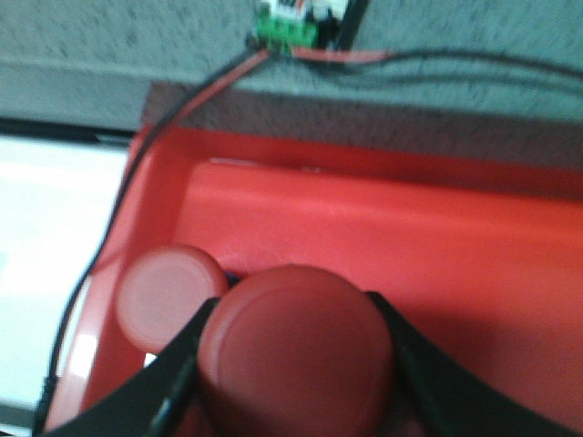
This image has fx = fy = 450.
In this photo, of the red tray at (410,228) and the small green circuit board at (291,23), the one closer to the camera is the small green circuit board.
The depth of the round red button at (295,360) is 8 cm.
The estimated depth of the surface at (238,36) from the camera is 17 cm.
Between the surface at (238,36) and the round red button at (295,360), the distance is 13 cm.
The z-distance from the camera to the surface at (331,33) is 16 cm.
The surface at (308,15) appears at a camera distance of 16 cm.
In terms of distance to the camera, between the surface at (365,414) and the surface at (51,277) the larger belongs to the surface at (51,277).
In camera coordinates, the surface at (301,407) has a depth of 8 cm.
